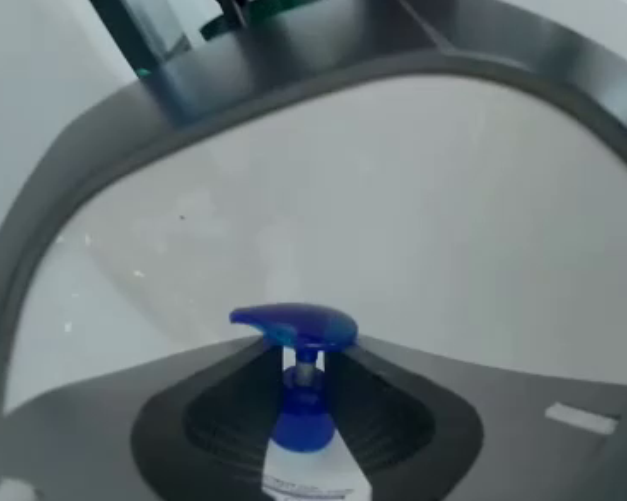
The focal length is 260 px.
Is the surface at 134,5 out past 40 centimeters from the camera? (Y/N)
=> Y
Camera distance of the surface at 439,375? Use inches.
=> 2.9
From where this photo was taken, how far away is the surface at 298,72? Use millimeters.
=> 121
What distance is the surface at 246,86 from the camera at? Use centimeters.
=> 12.8
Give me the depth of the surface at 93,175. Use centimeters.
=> 12.8
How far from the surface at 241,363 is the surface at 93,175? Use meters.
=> 0.148
